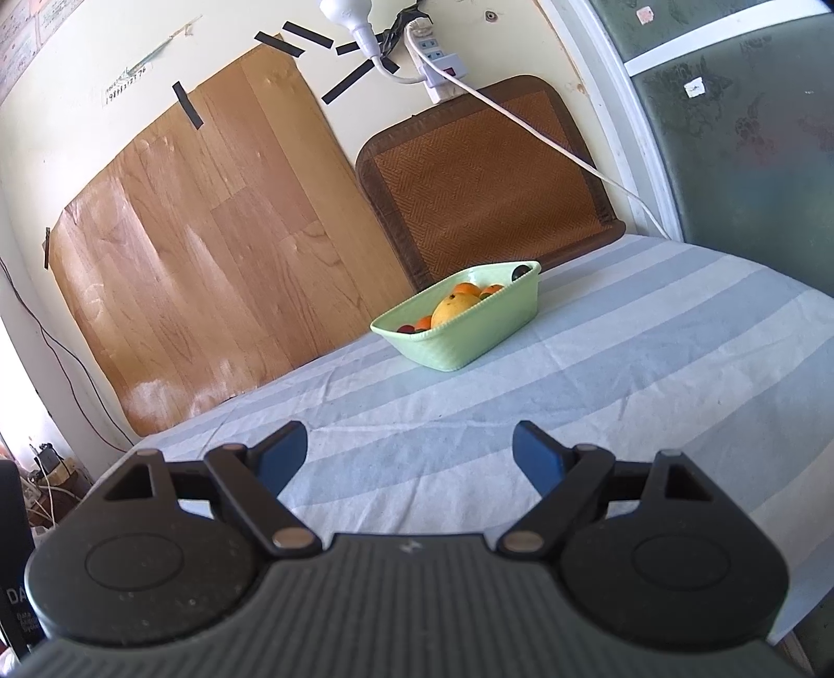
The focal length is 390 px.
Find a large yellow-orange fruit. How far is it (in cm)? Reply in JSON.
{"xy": [453, 304], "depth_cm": 38.8}
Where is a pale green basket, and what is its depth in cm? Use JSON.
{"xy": [447, 347], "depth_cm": 36.8}
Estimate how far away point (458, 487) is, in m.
0.242
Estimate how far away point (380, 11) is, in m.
0.513
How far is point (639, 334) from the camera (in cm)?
28.7
